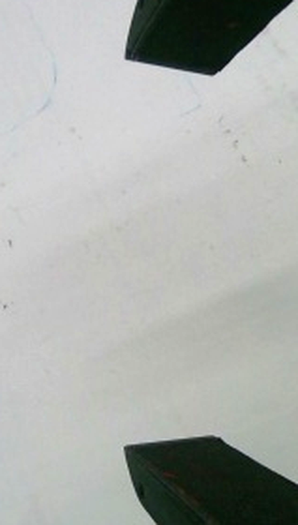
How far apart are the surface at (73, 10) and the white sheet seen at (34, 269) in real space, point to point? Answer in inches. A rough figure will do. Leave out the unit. 7
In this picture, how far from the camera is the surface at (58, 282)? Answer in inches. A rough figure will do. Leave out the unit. 10
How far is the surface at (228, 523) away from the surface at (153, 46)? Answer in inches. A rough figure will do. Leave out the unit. 4
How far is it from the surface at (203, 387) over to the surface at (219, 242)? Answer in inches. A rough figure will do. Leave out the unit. 3
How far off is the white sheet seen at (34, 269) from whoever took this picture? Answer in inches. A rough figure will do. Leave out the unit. 10
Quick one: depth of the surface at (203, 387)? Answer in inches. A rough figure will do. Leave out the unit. 9
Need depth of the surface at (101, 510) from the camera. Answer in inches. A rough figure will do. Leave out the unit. 9
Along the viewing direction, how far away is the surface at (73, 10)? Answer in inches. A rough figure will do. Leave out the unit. 12
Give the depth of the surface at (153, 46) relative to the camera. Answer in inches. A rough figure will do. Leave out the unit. 4
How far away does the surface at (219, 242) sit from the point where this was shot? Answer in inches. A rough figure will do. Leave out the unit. 10
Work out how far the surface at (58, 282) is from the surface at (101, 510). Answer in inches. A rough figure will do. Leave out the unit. 5
